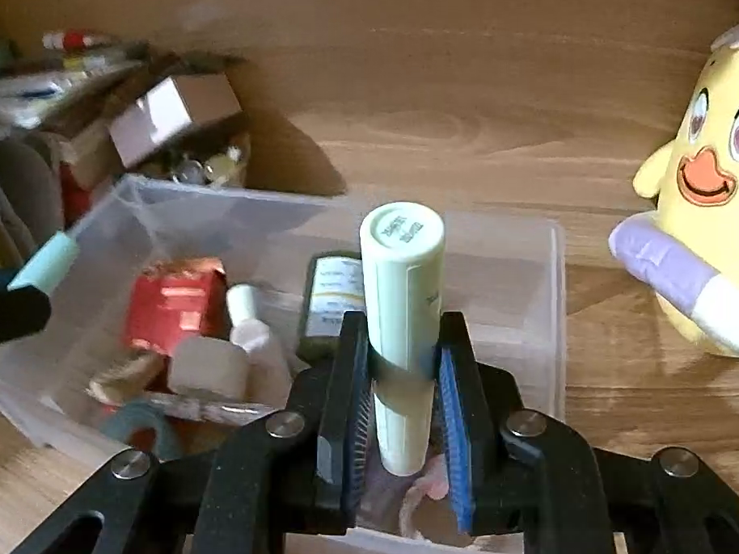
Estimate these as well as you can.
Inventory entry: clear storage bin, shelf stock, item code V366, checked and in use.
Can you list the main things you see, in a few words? Pale green tube, clear plastic bin, dark bottle, red packet, yellow plush toy, cardboard box
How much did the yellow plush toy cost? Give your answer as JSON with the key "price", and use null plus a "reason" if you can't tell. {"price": null, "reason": "I can't tell the price from a photo"}
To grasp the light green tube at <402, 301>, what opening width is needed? approximately 15 mm
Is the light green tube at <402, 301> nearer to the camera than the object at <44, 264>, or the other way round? the light green tube
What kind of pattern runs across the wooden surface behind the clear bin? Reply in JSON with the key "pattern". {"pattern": "wood grain"}
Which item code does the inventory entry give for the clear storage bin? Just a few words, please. Item code V366
